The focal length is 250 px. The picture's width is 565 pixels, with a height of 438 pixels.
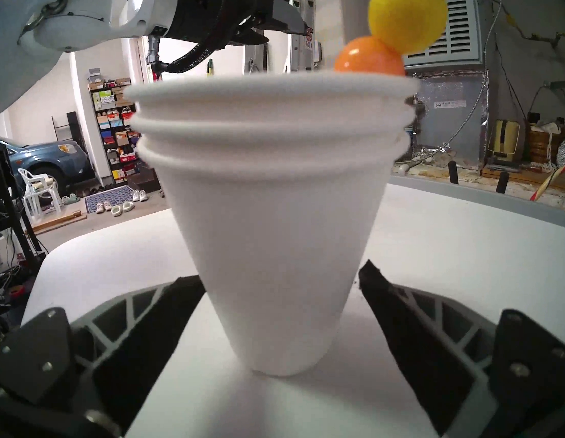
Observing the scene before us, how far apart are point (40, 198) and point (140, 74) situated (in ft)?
8.649

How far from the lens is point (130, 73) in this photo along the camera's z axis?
3945 mm

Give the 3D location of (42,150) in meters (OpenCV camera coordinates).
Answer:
(-4.425, -1.238, 3.774)

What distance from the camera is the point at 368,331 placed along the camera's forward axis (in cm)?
13.1

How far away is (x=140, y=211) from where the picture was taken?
116.96 inches

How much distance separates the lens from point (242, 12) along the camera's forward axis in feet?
0.724

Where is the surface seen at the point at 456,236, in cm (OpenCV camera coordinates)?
(15.5, 1.6, 20.9)

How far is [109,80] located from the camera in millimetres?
4015

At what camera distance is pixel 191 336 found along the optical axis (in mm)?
139

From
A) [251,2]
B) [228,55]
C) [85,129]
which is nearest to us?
[251,2]

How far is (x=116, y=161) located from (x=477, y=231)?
5.485 metres

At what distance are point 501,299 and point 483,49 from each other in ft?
3.815

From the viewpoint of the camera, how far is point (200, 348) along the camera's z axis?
131mm

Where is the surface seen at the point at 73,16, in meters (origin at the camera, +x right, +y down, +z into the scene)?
(-0.164, -0.157, 0.140)

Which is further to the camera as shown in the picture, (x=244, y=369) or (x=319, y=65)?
(x=319, y=65)

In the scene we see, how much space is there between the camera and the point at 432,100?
1.121 metres

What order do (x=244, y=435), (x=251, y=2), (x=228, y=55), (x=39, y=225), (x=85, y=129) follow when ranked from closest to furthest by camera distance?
1. (x=244, y=435)
2. (x=251, y=2)
3. (x=228, y=55)
4. (x=39, y=225)
5. (x=85, y=129)

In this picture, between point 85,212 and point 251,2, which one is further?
point 85,212

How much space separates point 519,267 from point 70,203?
5310 millimetres

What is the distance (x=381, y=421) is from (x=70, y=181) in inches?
230.92

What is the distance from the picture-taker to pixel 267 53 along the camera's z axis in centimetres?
149.7

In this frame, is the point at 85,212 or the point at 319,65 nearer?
the point at 319,65

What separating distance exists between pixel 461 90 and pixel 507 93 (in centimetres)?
55.7
